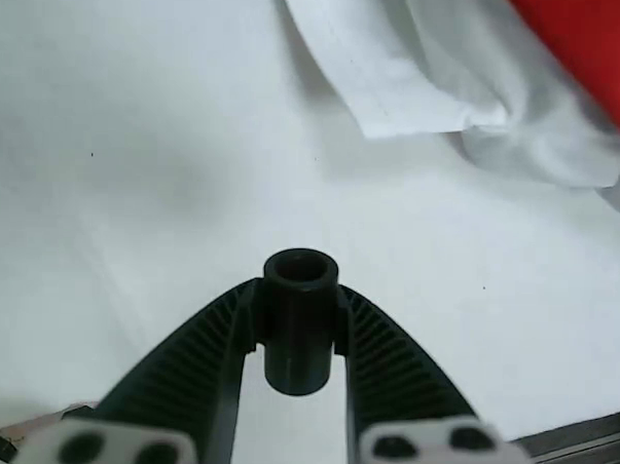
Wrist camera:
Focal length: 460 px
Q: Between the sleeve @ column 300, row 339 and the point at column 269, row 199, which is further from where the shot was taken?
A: the point at column 269, row 199
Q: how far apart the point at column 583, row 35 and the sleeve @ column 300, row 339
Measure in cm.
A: 11.2 cm
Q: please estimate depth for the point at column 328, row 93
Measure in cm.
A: 17.8 cm
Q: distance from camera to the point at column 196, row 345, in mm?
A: 105 mm
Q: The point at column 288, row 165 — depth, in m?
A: 0.187 m
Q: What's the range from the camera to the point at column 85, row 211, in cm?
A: 19.3 cm
